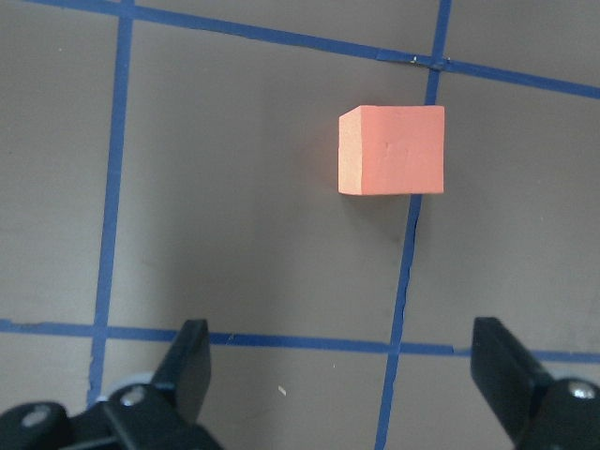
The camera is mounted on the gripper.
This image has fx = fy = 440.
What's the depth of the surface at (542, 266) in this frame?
Roughly 15.5 in.
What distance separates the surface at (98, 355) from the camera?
Roughly 13.4 in.
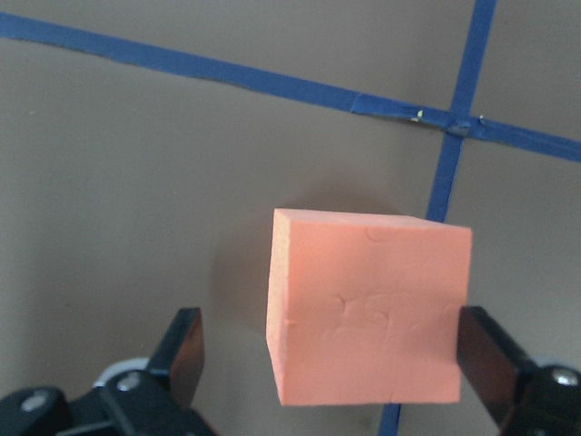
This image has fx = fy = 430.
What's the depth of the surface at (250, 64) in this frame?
Roughly 7.3 in.
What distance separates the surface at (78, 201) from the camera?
Roughly 7.2 in.
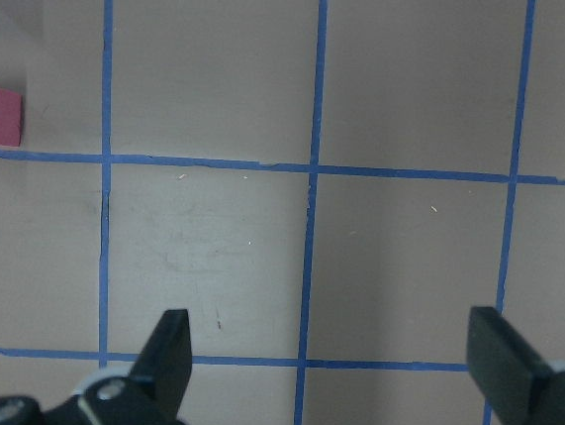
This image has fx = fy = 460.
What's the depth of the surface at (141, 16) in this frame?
Roughly 20.5 in.
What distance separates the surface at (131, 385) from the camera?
Roughly 4.1 in.
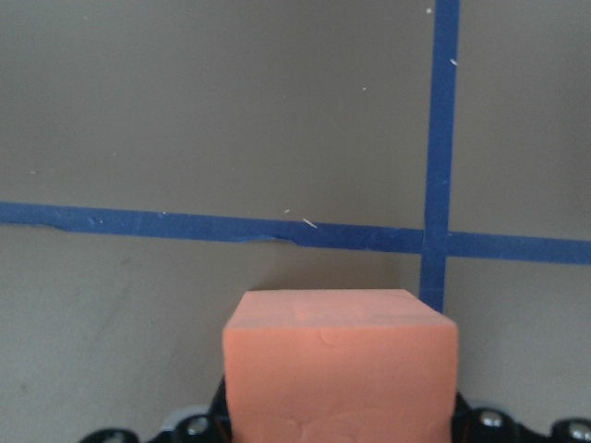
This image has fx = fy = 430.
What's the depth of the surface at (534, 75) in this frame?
Roughly 6.7 in.
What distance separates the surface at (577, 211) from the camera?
Roughly 6.7 in.
